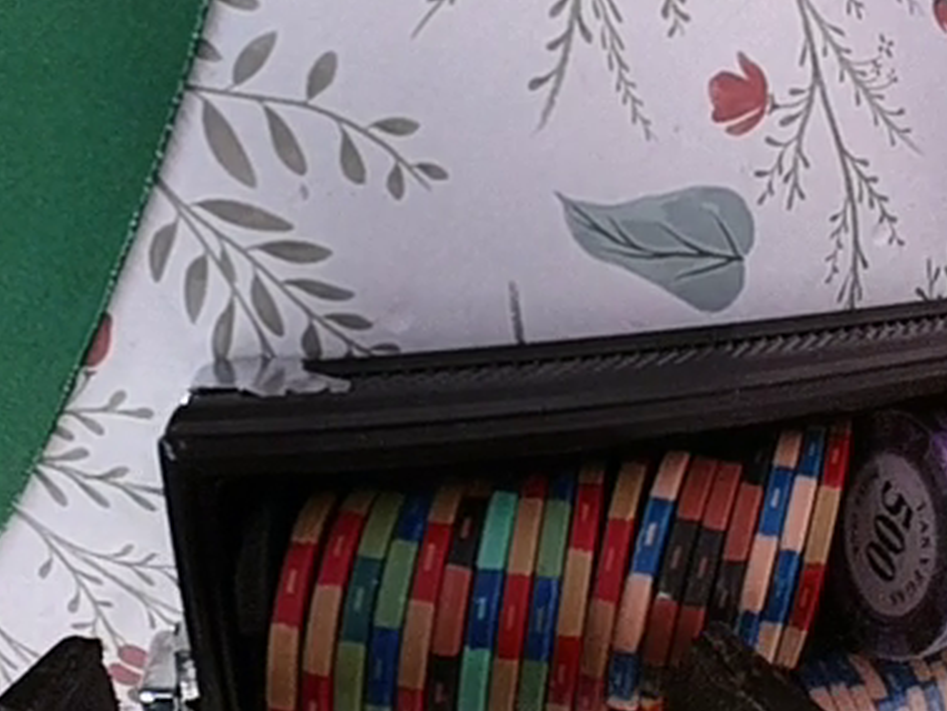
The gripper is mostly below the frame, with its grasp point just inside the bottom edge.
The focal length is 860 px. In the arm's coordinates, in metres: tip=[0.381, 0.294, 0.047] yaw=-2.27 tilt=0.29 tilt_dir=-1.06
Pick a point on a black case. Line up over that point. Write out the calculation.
Black case: pixel (564, 401)
Going straight down, the gripper lands at: (394, 682)
Gap right in the image ≈ 0.022 m
Gap up in the image ≈ 0.033 m
Image right, in the arm's axes = (cos(yaw), sin(yaw)) = (cos(-2.27), sin(-2.27)) = (-0.644, -0.765)
Image up, in the arm's axes = (-sin(yaw), cos(yaw)) = (0.765, -0.644)
Move = gap right × image right + gap up × image up = 0.022 × (-0.644, -0.765) + 0.033 × (0.765, -0.644) = (0.011, -0.038) m
Goal = tip + move = (0.381, 0.294) + (0.011, -0.038) = (0.392, 0.256) m
Length of the move = √(0.011² + (-0.038)²) = 0.040 m
Lined up before the move (within 0.02 m)? 0.040 ≥ 0.02, so no
